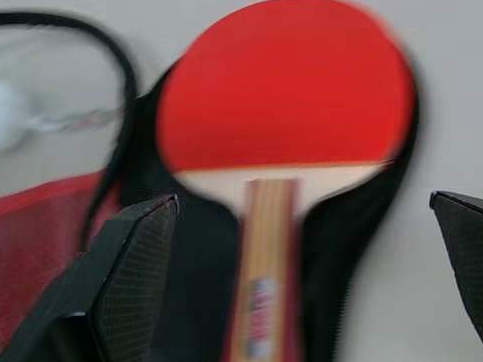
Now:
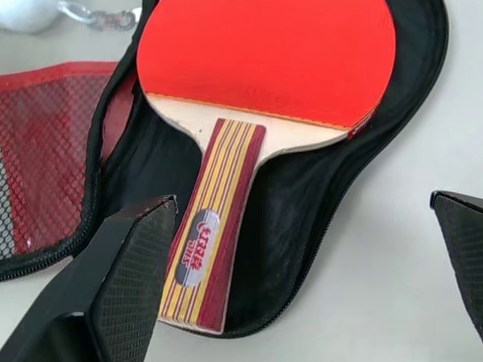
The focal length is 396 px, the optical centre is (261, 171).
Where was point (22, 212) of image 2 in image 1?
hidden
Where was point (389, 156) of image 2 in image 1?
[384, 231]
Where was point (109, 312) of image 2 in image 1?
on the gripper
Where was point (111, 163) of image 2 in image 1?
hidden
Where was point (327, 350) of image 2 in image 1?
out of view
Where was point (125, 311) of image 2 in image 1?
on the gripper
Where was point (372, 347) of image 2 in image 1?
out of view
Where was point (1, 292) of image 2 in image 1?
out of view
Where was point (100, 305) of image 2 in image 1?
on the gripper
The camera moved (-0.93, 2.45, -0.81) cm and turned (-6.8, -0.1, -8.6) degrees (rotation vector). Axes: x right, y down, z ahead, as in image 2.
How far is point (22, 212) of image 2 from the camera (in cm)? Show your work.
In image 1: hidden, so can't triangulate
Estimated depth ≈ 20.0 cm
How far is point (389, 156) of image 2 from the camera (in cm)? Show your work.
In image 1: (384, 231)
Lens distortion: small
Without the rotation = (384, 231) rotated by (6.8, 0.1, 8.6) degrees = (376, 201)
Disparity in y = 201 - 156 = 45 px
Pixels from centre = 201 - 171 = 30 px
Depth = (focal length · move down - pixels from centre · move ahead) / disparity = (396 · 2.45 - 30 · (-0.81)) / 45 = (970.2 - (-24.3)) / 45 = 994.5 / 45 = 22.1 cm
